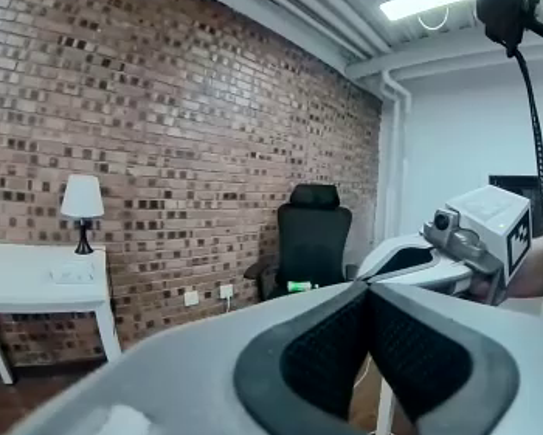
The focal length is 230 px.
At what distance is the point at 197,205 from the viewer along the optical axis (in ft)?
4.930

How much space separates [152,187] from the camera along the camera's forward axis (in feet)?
4.401

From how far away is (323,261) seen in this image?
1.499m

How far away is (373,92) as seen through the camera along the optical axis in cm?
232.9

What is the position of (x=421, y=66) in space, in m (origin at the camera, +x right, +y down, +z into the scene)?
(1.331, -1.445, 1.598)

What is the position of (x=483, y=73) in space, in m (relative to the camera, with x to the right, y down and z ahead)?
(1.971, -1.393, 1.353)

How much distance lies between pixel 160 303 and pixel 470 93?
3.058 metres

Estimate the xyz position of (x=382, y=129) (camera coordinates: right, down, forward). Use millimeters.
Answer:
(1318, -1078, 2508)

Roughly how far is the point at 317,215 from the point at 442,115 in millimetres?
1706

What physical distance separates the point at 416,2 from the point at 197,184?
5.665ft

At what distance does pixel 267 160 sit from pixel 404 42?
1.952m

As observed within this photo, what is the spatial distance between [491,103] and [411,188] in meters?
1.216

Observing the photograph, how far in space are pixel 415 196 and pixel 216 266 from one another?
1910 millimetres

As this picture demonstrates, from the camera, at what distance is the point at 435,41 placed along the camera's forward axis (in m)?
1.389

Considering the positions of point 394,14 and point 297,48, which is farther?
point 297,48

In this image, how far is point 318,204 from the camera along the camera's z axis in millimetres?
1526

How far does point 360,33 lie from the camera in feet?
4.966

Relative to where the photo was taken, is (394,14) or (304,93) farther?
(304,93)

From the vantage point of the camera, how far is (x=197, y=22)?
1.232 metres

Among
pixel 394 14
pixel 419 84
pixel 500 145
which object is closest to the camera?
pixel 394 14

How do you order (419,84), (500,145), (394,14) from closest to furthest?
(394,14), (500,145), (419,84)

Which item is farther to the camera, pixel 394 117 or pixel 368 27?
pixel 394 117

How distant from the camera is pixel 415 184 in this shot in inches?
80.65
